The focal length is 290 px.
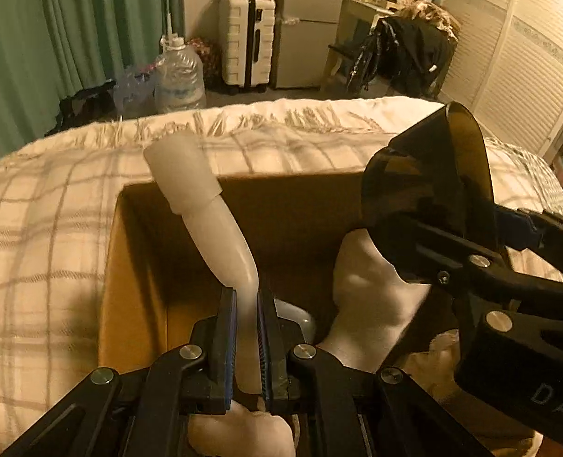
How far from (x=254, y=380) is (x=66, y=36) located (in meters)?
2.13

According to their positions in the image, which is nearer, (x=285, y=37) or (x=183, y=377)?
(x=183, y=377)

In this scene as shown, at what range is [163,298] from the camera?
178 mm

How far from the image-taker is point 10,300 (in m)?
0.14

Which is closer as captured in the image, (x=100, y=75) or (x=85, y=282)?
(x=85, y=282)

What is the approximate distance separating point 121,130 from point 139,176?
218 mm

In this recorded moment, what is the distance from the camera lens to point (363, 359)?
153mm

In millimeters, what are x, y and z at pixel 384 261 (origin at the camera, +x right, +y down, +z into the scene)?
(63, 20, 166)

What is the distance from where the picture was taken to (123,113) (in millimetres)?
1352

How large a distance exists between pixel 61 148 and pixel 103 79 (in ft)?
5.70

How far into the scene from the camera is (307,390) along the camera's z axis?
6.9 cm

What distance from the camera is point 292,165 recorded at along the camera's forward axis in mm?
291

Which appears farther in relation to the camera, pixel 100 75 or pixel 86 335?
pixel 100 75

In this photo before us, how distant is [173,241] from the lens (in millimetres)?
159

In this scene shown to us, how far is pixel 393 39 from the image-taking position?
949mm

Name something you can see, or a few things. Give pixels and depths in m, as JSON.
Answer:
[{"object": "cardboard box", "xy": [134, 278], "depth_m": 0.123}, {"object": "white tube", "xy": [208, 222], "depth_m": 0.113}]

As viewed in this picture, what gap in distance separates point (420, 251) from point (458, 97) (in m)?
2.74

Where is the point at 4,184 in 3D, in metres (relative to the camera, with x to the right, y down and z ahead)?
(-0.308, -0.049, 0.204)
